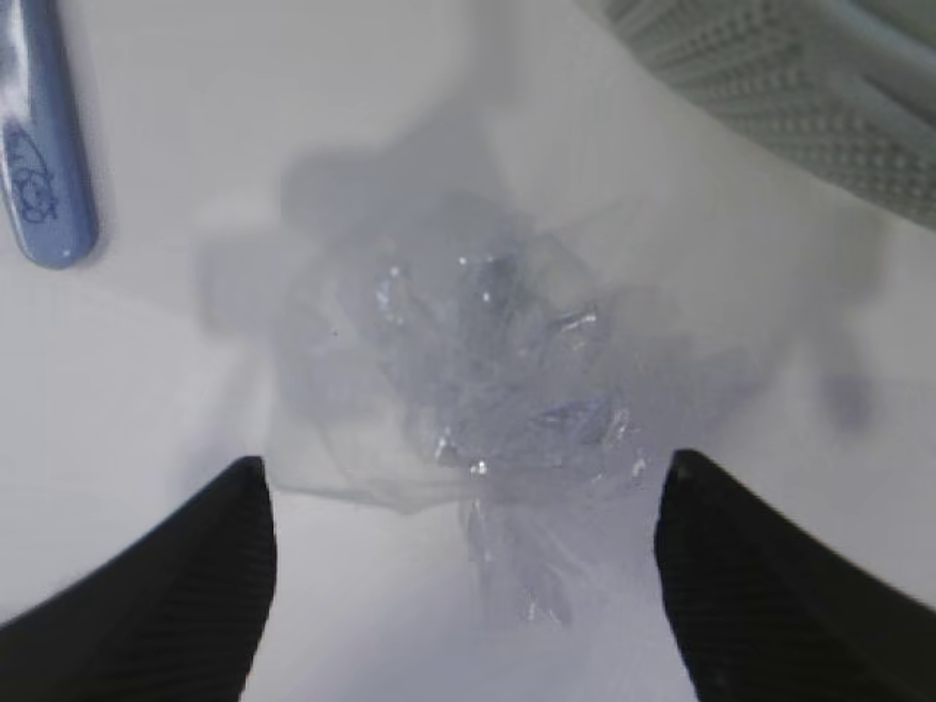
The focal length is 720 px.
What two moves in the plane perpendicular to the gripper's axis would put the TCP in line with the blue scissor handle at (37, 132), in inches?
3.4 in left / 1.9 in up.
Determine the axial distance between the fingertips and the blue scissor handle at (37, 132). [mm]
53 mm.
